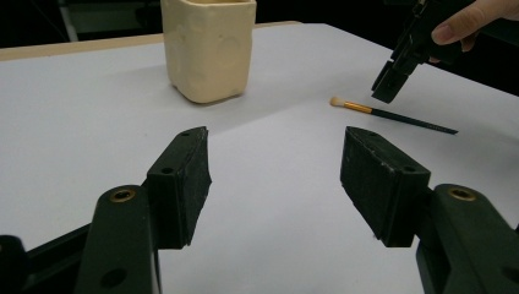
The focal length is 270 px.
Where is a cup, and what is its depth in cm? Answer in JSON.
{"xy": [208, 26], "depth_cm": 25.3}
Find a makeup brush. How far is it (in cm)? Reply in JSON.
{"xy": [336, 101], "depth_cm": 34.8}
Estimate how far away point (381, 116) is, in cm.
34.5
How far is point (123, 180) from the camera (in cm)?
21.6
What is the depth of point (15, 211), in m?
0.183
